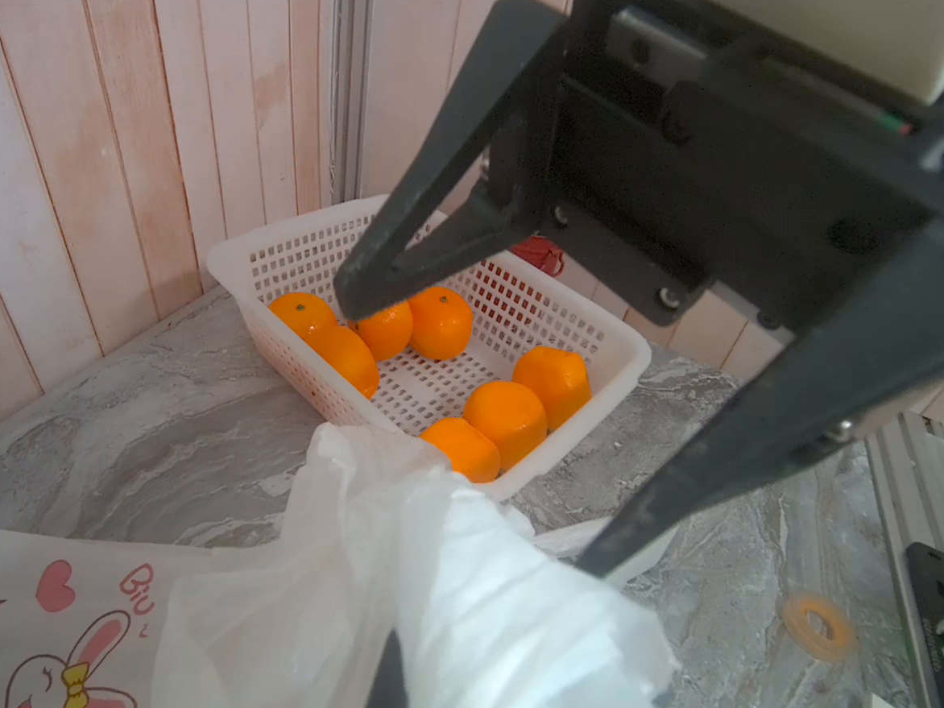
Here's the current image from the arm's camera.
Q1. Estimate the straight-line distance from the gripper tips to the orange at x=507, y=415.
A1. 365 mm

